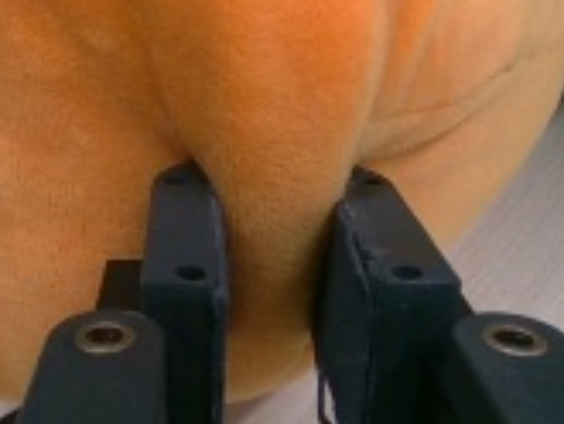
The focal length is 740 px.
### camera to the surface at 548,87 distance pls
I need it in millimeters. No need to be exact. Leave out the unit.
132

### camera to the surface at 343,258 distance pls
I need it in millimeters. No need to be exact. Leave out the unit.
88

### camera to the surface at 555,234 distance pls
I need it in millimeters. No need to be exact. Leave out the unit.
194

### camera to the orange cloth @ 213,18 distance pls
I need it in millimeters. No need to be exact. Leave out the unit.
82

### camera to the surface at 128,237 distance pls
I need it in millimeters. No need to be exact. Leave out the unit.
98

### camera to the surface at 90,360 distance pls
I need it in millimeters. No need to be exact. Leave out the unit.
67

